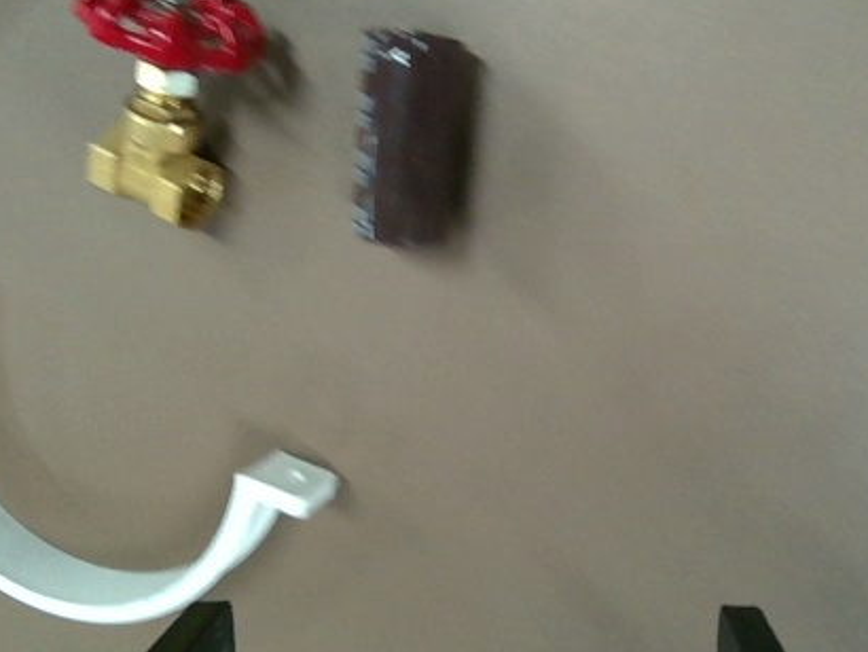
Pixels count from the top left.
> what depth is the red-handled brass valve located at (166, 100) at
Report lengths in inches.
9.9 inches.
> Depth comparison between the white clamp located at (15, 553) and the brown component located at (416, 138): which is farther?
The white clamp.
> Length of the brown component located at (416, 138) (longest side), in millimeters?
62 millimeters.
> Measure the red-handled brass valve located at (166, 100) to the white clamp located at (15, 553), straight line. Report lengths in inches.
7.7 inches.
